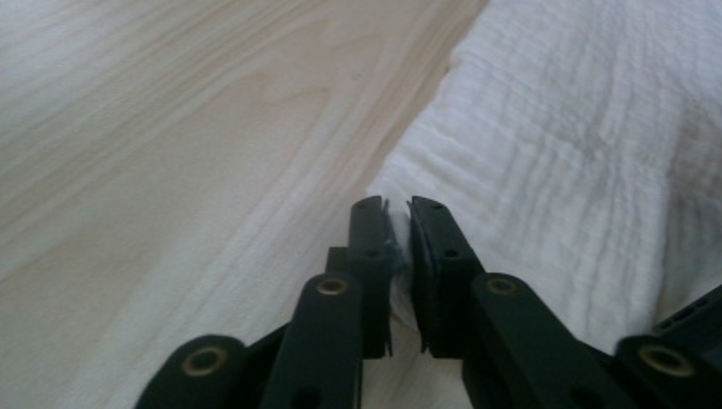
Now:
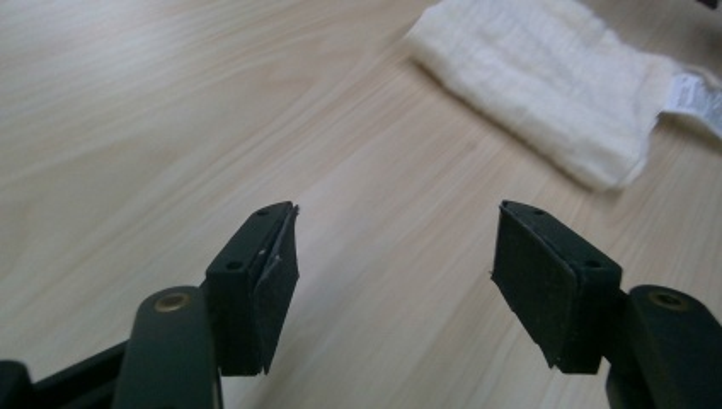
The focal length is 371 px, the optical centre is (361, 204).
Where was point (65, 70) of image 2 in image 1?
out of view
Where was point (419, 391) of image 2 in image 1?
out of view
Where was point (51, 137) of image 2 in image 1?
out of view
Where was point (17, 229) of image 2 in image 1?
out of view
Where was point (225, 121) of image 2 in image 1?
[218, 178]
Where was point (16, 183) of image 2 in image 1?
out of view
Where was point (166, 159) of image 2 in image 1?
[136, 265]
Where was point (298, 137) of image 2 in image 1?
[332, 184]
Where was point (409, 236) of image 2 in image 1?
hidden
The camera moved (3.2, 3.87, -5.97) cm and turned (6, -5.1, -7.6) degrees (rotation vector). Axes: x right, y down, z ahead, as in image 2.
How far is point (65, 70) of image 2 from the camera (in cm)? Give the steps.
In image 1: out of view, so can't triangulate
Depth by eye: about 17.0 cm
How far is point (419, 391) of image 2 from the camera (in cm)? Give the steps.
In image 1: out of view, so can't triangulate
Depth by eye: about 13.6 cm
